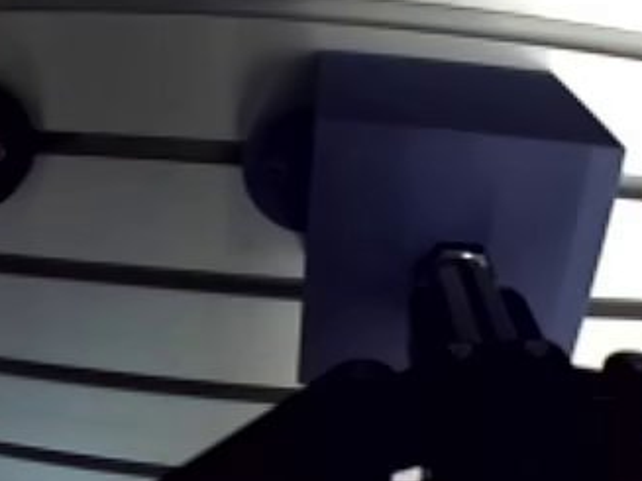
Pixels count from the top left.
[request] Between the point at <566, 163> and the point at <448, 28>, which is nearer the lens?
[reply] The point at <566, 163>
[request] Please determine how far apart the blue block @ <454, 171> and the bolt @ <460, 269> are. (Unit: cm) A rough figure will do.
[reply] About 2cm
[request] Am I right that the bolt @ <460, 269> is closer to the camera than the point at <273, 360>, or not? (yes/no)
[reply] Yes
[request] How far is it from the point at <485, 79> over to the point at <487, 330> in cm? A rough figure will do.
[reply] About 9cm
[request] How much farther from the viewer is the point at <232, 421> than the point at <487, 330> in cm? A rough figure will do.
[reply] About 15cm
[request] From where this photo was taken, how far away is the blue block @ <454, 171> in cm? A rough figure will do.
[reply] About 17cm
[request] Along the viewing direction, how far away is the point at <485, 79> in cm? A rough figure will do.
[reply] About 21cm
